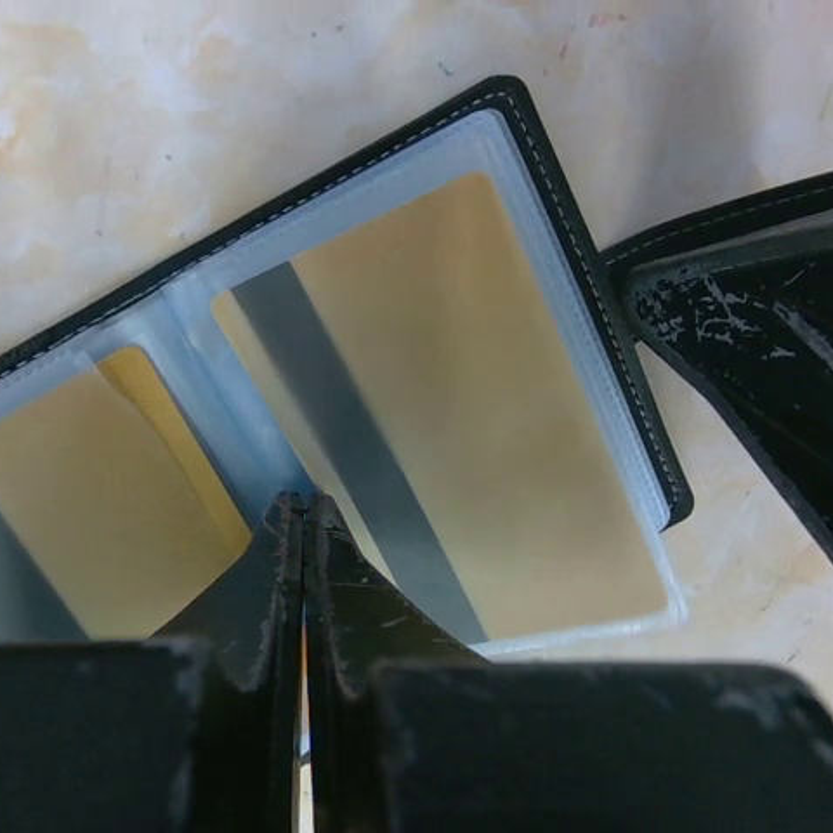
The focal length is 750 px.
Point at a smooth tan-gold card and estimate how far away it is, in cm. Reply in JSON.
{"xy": [393, 337], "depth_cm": 14.9}
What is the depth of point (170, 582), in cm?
15.0
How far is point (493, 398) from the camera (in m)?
0.15
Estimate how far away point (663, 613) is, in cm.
17.3
